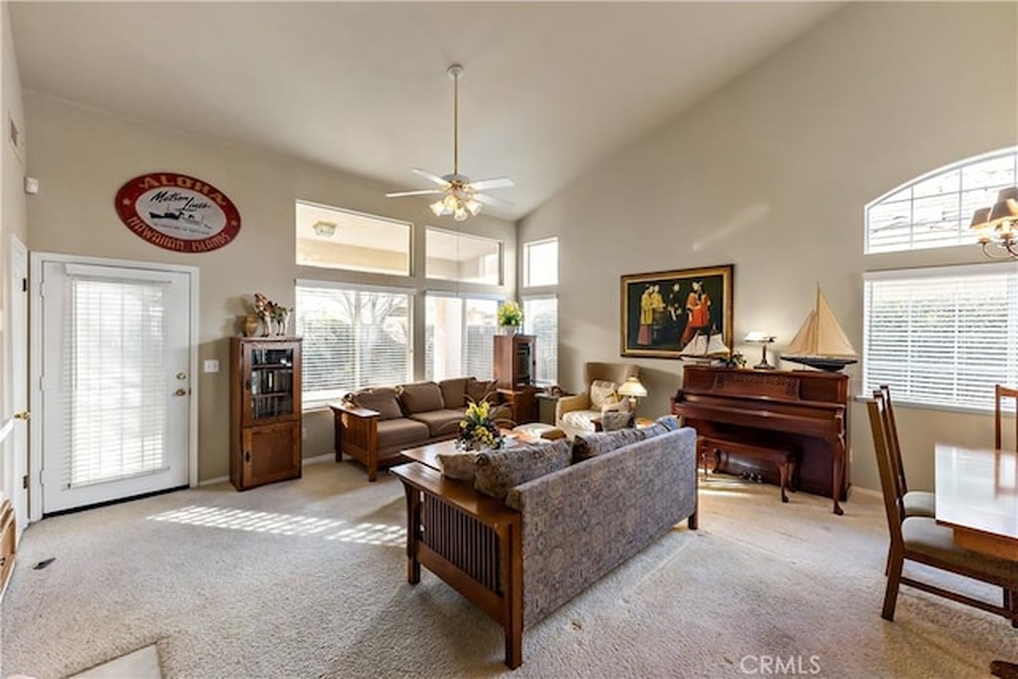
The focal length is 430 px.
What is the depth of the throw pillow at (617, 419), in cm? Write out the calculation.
Endpoints: (600, 421), (635, 419)
True size ~ 24.7 cm
Size in the image = sqrt((635 - 600)**2 + (421 - 419)**2) = 35 px
Distance from the camera = focal length * true size / size in the image = 430 * 24.7 / 35 = 303.5 cm
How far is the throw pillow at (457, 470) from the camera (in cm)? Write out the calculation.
Endpoints: (436, 458), (478, 458)
True size ~ 23.0 cm
Size in the image = 478 - 436 = 42 px
Distance from the camera = focal length * true size / size in the image = 430 * 23.0 / 42 = 235.5 cm
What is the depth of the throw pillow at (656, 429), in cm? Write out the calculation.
Endpoints: (641, 437), (675, 425)
True size ~ 24.9 cm
Size in the image = sqrt((675 - 641)**2 + (437 - 425)**2) = 36 px
Distance from the camera = focal length * true size / size in the image = 430 * 24.9 / 36 = 297.4 cm
